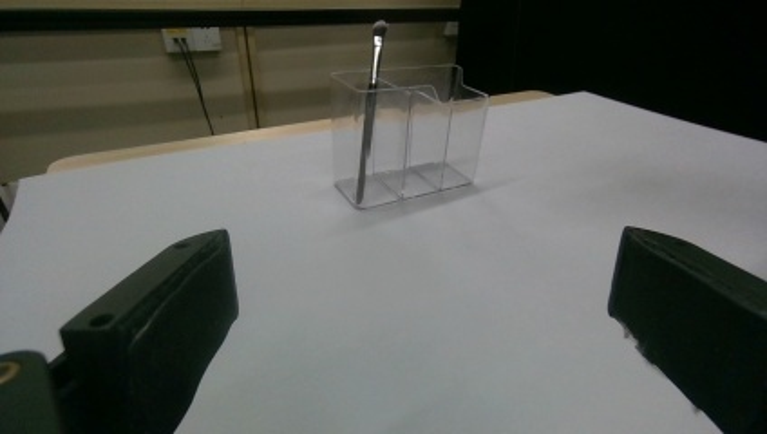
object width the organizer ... 131 millimeters
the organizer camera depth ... 334 millimeters
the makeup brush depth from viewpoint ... 329 millimeters
